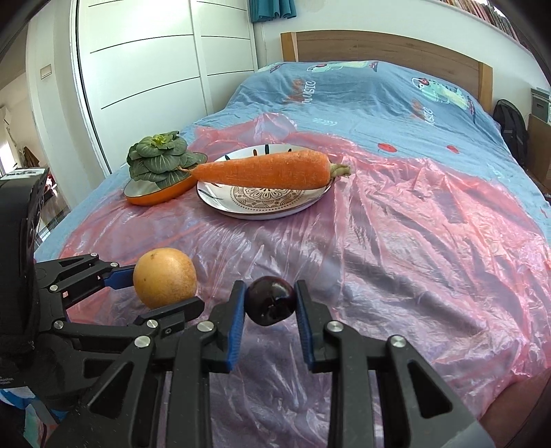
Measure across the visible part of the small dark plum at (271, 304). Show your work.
True size ≈ 2.7 cm
Endpoints: (258, 278), (280, 321)
Size in pixels = √((280 - 258)² + (321 - 278)²) = 48 px
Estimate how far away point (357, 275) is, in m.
0.154
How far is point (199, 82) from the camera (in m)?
0.975
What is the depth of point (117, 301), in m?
0.163
